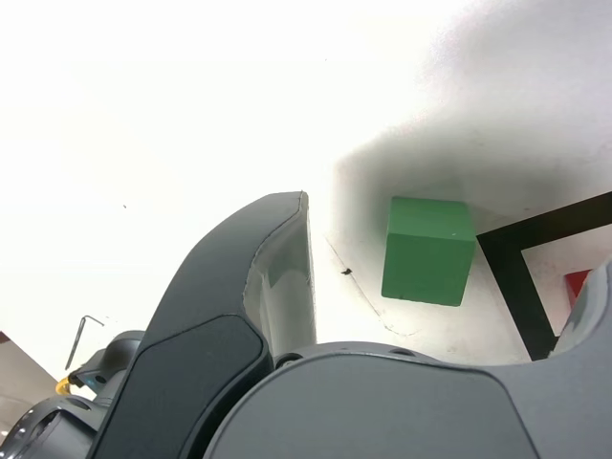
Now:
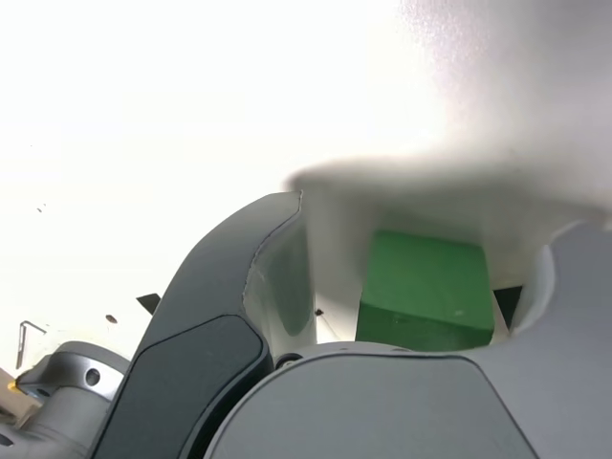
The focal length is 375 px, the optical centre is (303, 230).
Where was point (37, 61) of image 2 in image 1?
[151, 90]
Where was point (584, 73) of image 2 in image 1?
[514, 81]
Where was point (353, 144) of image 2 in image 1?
[375, 135]
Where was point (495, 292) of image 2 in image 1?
[477, 236]
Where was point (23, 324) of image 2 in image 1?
[84, 318]
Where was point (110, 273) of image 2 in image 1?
[176, 257]
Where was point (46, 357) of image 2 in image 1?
[99, 351]
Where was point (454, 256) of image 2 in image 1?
[448, 208]
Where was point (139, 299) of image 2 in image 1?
hidden
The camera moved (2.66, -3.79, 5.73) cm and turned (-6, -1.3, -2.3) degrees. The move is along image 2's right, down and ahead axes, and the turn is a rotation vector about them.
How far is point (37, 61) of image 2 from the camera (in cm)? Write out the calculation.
In image 1: (151, 90)
Lens distortion: small
With the camera's turn undone = (151, 90) rotated by (6, 1.3, 2.3) degrees = (161, 39)
Shift in x = 161 − 37 = 124 px
Pixels from centre = 161 − 303 = -142 px
Depth = (focal length × move right − pixels from centre × move ahead) / shift = (375 × 2.66 − (-142) × 5.73) / 124 = (997.5 − (-813.66)) / 124 = 1811.16 / 124 = 14.6 cm
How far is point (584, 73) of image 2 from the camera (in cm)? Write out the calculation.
In image 1: (514, 81)
Lens distortion: small
With the camera's turn undone = (514, 81) rotated by (6, 1.3, 2.3) degrees = (543, 40)
Shift in x = 543 − 584 = -41 px
Pixels from centre = 543 − 303 = 240 px
Depth = (focal length × move right − pixels from centre × move ahead) / shift = (375 × 2.66 − 240 × 5.73) / (-41) = (997.5 − 1375.2) / (-41) = -377.7 / (-41) = 9.2 cm
